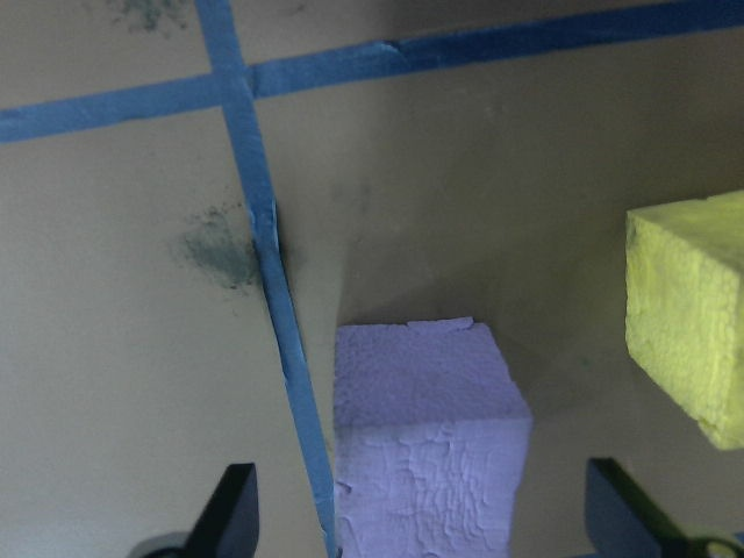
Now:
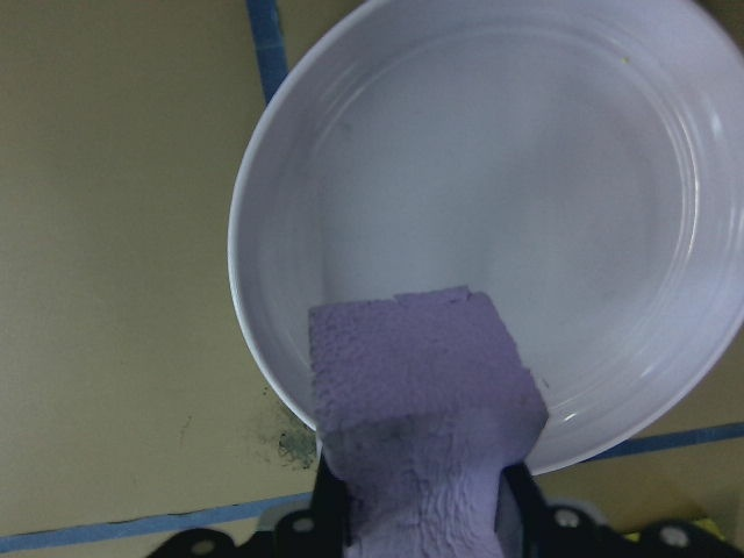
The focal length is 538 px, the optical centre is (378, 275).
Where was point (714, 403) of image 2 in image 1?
out of view
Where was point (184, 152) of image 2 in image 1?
out of view
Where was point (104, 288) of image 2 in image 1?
out of view
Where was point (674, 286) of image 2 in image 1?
out of view
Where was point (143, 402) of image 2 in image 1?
out of view
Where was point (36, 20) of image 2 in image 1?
out of view
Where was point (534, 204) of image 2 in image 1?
out of view
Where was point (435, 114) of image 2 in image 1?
out of view
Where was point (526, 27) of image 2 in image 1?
out of view
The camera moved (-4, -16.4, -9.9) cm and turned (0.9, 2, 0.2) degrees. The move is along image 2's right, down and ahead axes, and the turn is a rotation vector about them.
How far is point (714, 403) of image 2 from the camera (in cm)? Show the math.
In image 1: out of view, so can't triangulate
Depth by eye ≈ 26.3 cm
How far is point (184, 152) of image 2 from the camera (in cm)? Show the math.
In image 1: out of view, so can't triangulate
Depth by eye ≈ 19.6 cm
